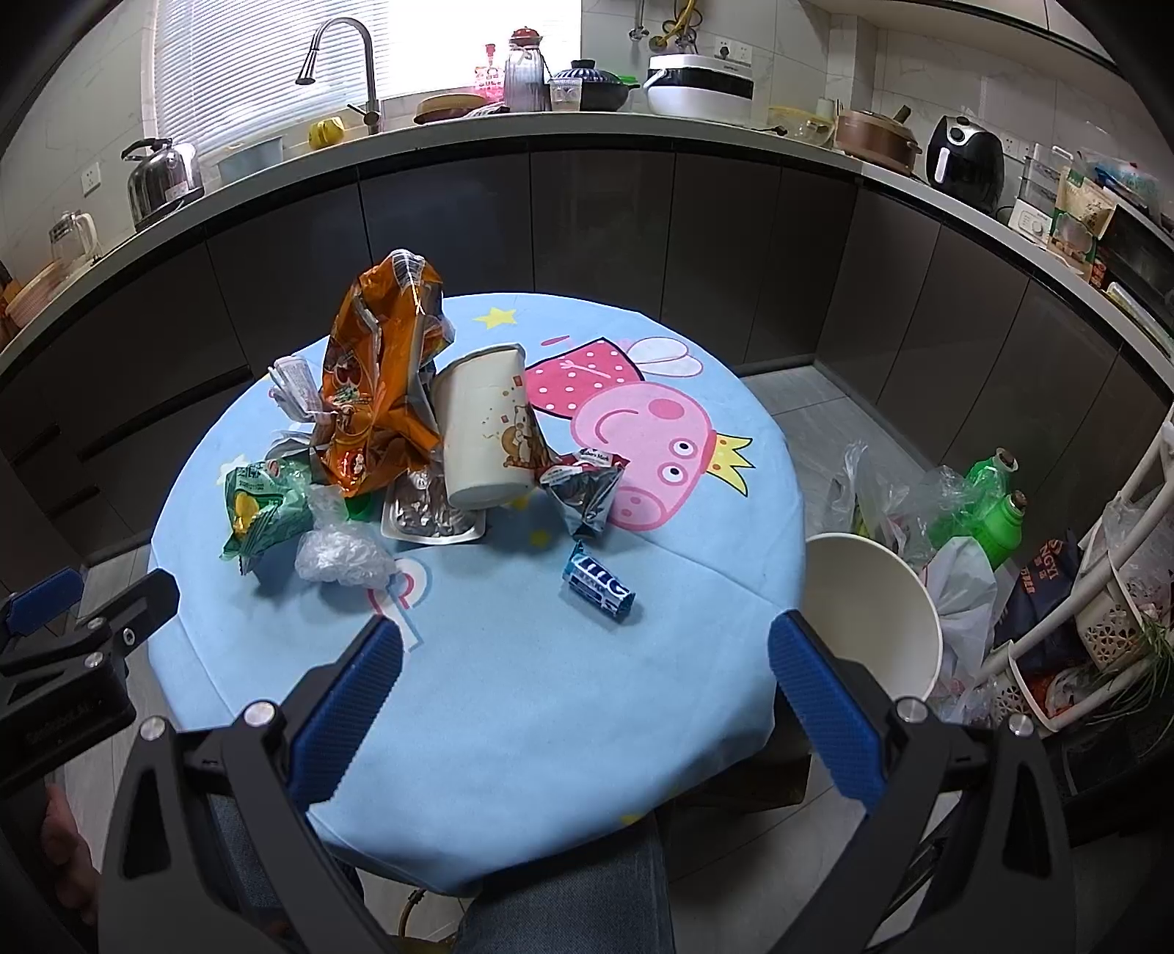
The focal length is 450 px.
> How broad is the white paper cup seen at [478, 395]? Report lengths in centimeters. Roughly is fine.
Looks like 5 centimeters.
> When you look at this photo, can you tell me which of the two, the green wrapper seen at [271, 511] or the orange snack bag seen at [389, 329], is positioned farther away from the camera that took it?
The orange snack bag, it's more distant.
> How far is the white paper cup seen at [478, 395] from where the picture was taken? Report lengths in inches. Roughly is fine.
I'd say 9 inches.
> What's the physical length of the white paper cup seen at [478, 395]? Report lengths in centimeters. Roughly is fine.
around 9 centimeters
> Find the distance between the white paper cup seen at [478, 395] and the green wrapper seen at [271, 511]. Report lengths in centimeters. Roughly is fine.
Roughly 14 centimeters.
